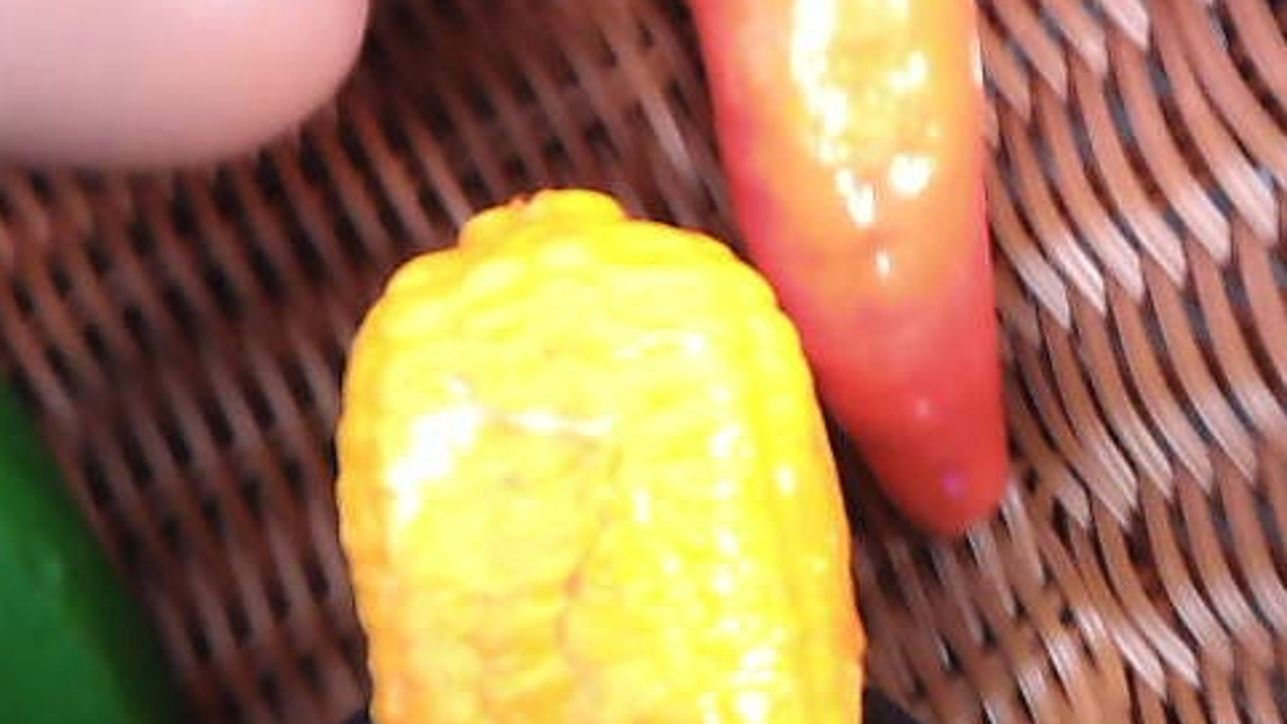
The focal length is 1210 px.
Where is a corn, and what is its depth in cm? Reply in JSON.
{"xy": [596, 653], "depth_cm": 8.8}
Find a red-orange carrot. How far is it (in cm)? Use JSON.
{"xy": [839, 116], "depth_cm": 11.8}
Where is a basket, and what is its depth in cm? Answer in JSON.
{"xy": [1173, 466], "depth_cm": 13.0}
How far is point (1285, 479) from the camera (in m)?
0.120
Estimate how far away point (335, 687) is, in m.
0.145
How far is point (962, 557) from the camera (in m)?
0.149
